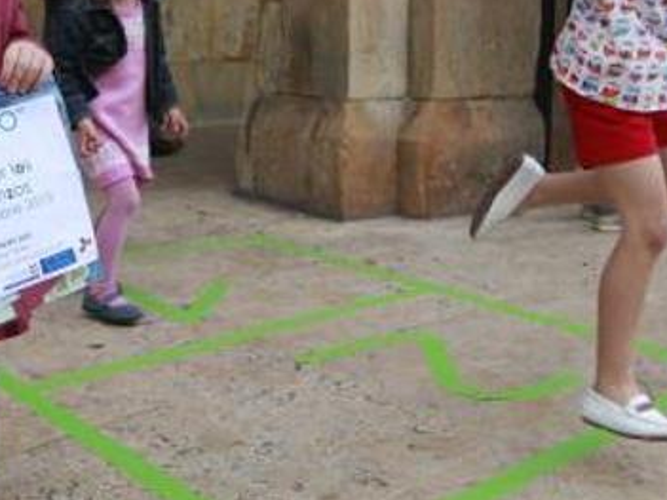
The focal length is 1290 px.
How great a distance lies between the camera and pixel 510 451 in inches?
117

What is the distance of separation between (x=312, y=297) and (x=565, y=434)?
4.24 ft

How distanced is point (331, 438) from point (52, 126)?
1185mm

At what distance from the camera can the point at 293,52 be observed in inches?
222

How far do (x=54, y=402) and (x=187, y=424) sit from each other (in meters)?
0.38

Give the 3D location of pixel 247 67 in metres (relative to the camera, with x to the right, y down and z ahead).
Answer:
(-0.60, -1.27, 8.99)

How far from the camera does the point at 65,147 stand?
7.04 ft

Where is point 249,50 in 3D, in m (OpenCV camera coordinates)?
(-0.58, -1.39, 8.95)

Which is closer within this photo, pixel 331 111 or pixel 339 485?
pixel 339 485

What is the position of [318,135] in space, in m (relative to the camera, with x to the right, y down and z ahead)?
(-0.07, -0.48, 5.48)

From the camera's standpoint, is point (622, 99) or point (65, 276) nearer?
point (65, 276)

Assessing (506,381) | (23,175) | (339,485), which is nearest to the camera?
(23,175)

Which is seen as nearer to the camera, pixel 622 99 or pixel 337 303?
pixel 622 99

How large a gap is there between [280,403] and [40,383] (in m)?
0.64

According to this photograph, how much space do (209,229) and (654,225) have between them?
103 inches

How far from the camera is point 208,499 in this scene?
2.65 meters

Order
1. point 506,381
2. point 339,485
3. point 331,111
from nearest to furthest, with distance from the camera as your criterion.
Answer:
point 339,485 → point 506,381 → point 331,111

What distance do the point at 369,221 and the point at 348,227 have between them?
139 mm

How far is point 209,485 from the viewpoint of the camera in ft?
8.92

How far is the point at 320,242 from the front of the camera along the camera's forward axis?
501cm

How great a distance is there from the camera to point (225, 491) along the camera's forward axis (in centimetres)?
269

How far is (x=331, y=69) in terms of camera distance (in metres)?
5.45

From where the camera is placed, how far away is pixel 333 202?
542cm
